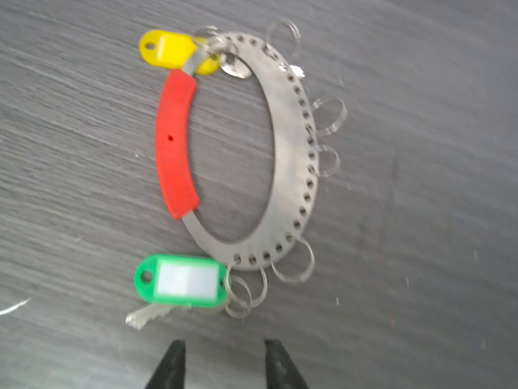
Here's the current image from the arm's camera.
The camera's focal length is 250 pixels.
Is a left pan the correct fix for the smooth red sleeve at (x=177, y=142) being off-centre? Answer: yes
Which direction of camera yaw, right or left, would bring the smooth red sleeve at (x=177, y=142) closer to the middle of the image? Answer: left
